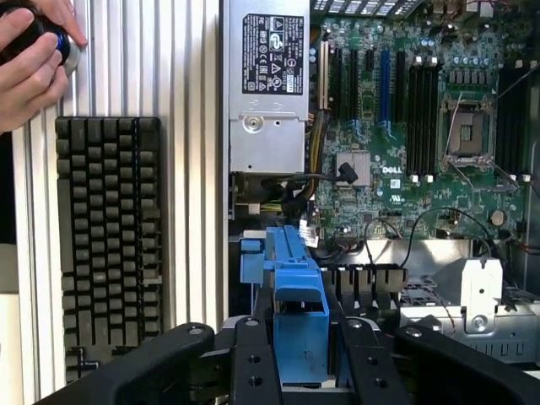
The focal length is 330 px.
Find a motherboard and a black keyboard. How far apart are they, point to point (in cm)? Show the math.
Motherboard: at (428, 132), depth: about 43.7 cm
Black keyboard: at (110, 213), depth: about 40.3 cm
Gap in the image plane: about 41.8 cm
Depth gap = 43.7 - 40.3 = 3.4 cm
Distance = sqrt(gap in the image plane^2 + depth gap^2) = sqrt(41.8^2 + 3.4^2) = 41.9 cm
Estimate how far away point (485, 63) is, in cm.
42.9
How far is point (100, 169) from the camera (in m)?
0.40
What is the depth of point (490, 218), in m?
0.45
